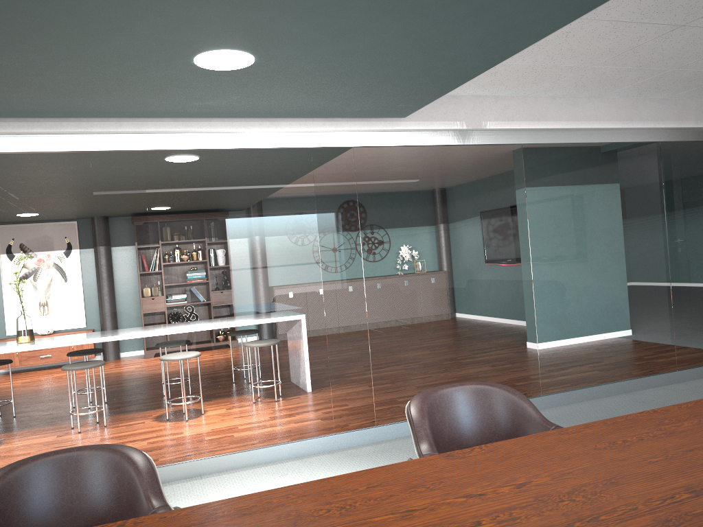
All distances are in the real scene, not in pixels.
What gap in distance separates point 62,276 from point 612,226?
7.25m

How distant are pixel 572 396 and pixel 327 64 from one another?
303cm

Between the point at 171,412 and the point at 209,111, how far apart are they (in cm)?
170

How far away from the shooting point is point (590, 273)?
4.47m

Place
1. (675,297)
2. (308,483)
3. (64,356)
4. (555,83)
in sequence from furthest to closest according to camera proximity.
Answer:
(64,356)
(675,297)
(555,83)
(308,483)

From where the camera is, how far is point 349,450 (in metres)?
3.74

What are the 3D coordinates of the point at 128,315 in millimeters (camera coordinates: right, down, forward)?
(-1248, 289, 3400)

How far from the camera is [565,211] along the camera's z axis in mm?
4408

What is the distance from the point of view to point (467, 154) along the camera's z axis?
4138mm

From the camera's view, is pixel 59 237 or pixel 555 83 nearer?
pixel 555 83

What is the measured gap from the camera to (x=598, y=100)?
441cm

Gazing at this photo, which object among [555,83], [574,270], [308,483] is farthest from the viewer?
[574,270]

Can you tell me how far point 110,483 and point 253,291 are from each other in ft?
7.12

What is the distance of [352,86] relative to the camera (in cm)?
303

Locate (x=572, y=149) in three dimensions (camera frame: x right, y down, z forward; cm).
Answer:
(161, -83, 444)

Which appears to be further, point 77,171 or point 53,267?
point 53,267

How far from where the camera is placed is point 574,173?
444 cm

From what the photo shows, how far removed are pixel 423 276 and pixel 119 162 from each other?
198 centimetres

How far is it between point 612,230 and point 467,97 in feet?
5.05

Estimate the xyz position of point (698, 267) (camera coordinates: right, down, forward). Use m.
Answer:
(2.75, 0.04, 4.83)

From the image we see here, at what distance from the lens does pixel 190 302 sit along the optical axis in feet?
11.5

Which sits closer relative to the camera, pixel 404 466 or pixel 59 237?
pixel 404 466

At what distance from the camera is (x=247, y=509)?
1.20m
